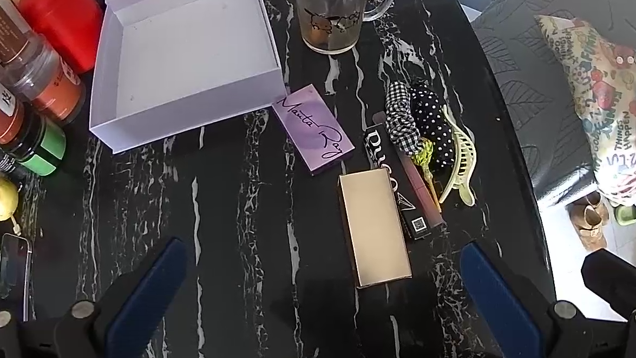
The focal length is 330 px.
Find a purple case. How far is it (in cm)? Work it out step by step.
Position in the image: (319, 138)
Edges: (291, 140), (333, 115)
Span in pixels = √((333 − 291)² + (140 − 115)²) = 49 px
True span ≈ 5.0 cm
Depth = focal length × true span ÷ span in pixels = 330 × 5.0 ÷ 49 = 33.7 cm
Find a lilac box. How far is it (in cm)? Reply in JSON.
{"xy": [187, 50], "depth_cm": 40.5}
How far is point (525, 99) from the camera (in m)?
0.48
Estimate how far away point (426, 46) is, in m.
0.41
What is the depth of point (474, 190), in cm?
32.2
